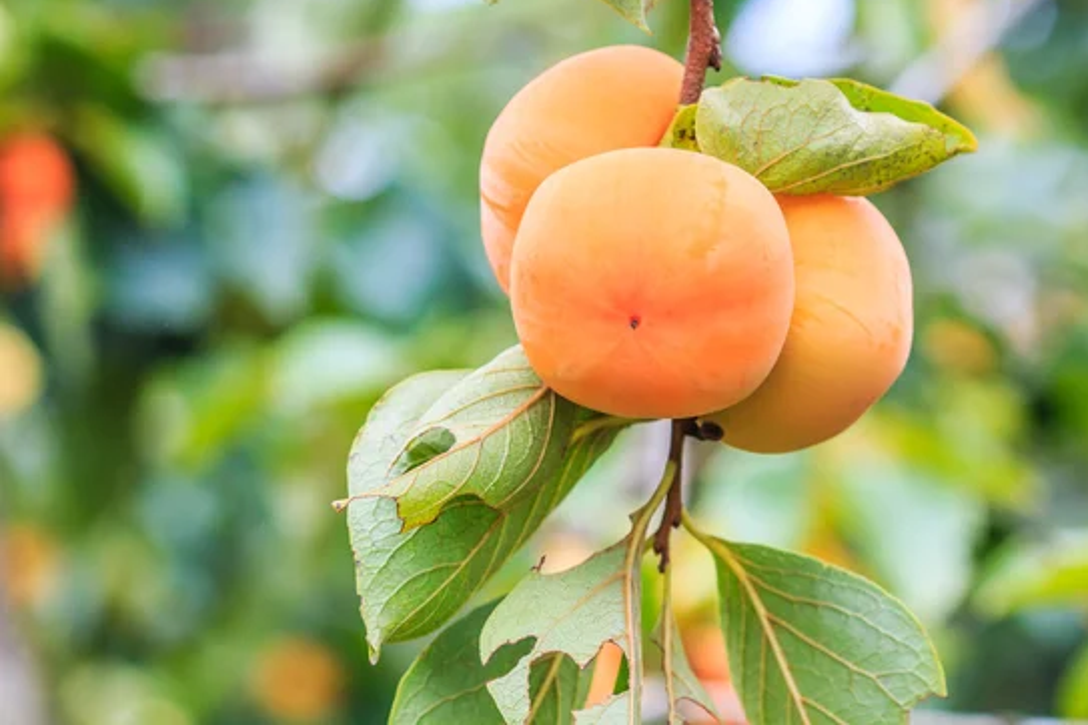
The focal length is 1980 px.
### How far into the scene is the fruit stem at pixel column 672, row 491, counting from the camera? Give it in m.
0.534 m.

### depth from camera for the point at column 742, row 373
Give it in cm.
48.4 cm.

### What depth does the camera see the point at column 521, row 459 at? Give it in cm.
50.6 cm.

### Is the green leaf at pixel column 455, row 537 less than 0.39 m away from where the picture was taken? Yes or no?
No.

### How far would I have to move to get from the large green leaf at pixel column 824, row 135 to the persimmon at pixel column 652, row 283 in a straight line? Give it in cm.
6.4 cm.

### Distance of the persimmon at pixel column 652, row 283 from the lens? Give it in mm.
472 mm.

